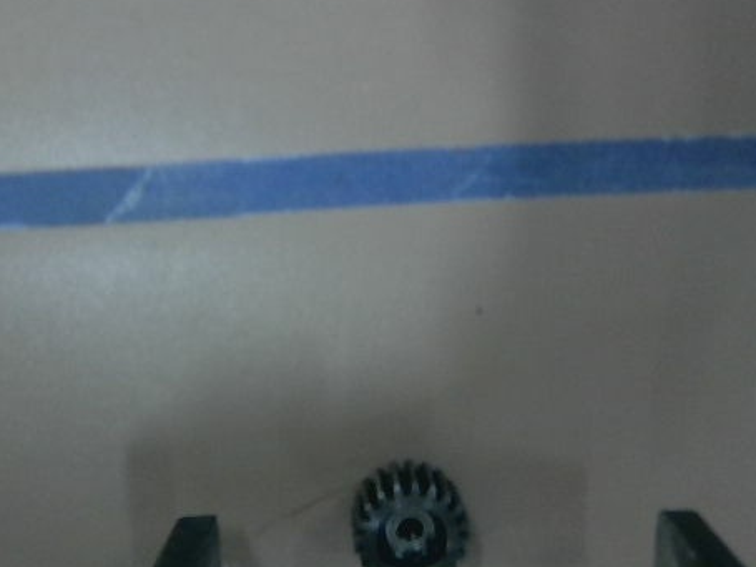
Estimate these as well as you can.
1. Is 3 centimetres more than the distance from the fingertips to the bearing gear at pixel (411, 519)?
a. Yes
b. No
a
